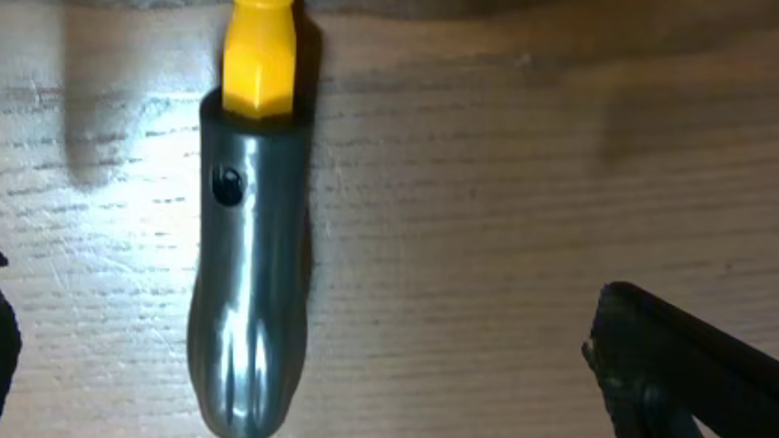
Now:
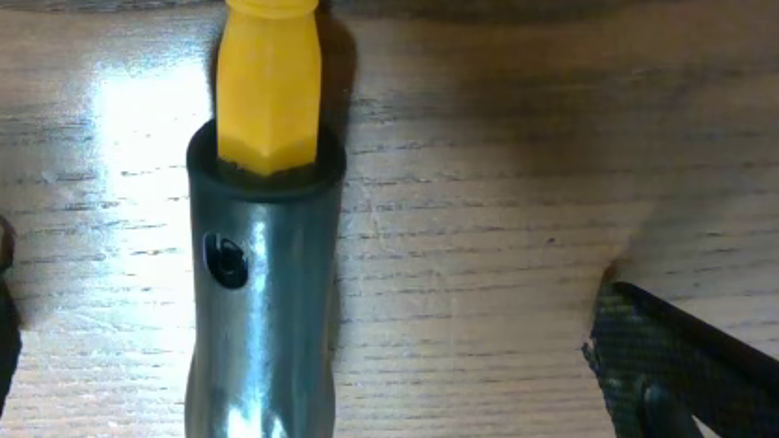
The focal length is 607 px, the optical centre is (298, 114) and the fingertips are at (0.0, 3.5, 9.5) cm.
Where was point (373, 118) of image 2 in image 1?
[335, 91]
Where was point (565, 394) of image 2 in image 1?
[496, 333]
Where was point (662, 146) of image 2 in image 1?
[552, 115]
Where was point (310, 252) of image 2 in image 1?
[288, 179]
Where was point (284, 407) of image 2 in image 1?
[266, 313]
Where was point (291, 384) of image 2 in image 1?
[272, 293]
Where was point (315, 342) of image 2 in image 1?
[291, 258]
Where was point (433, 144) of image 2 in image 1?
[380, 113]
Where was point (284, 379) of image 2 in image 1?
[267, 287]
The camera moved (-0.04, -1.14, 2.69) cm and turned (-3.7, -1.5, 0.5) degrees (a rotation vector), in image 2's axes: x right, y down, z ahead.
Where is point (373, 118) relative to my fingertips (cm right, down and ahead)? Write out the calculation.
In image 1: (335, 91)
Lens distortion: small
Without the rotation = (335, 91) rotated by (3.7, 1.5, -0.5) degrees = (351, 51)
Disparity in y = 51 − 118 = -67 px
Pixels from centre = 51 − 114 = -63 px
Depth = (focal length × move down − pixels from centre × move ahead) ÷ disparity = (607 × (-1.14) − (-63) × 2.69) ÷ (-67) = (-691.98 − (-169.47)) ÷ (-67) = -522.51 ÷ (-67) = 7.8 cm
Right of the camera = (x − centre x) × depth ÷ focal length = (373 − 298) × 7.8 ÷ 607 = 1.0 cm
Down from the camera = (y − centre y) × depth ÷ focal length = (118 − 114) × 7.8 ÷ 607 = 0.1 cm
From the fingertips = (right, down, depth) − fingertips = (1.0, 0.1, 7.8) − (0.0, 3.5, 9.5) = (1.0, -3.4, -1.7) cm
Would the fingertips close on that exact spot? no
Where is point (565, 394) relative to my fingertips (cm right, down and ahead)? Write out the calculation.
In image 1: (496, 333)
Lens distortion: small
Without the rotation = (496, 333) rotated by (3.7, 1.5, -0.5) degrees = (511, 290)
Disparity in y = 290 − 394 = -104 px
Pixels from centre = 290 − 114 = 176 px
Depth = (focal length × move down − pixels from centre × move ahead) ÷ disparity = (607 × (-1.14) − 176 × 2.69) ÷ (-104) = (-691.98 − 473.44) ÷ (-104) = -1165.42 ÷ (-104) = 11.2 cm
Right of the camera = (x − centre x) × depth ÷ focal length = (565 − 298) × 11.2 ÷ 607 = 4.9 cm
Down from the camera = (y − centre y) × depth ÷ focal length = (394 − 114) × 11.2 ÷ 607 = 5.2 cm
From the fingertips = (right, down, depth) − fingertips = (4.9, 5.2, 11.2) − (0.0, 3.5, 9.5) = (4.9, 1.7, 1.7) cm
Would the fingertips close on that exact spot? no
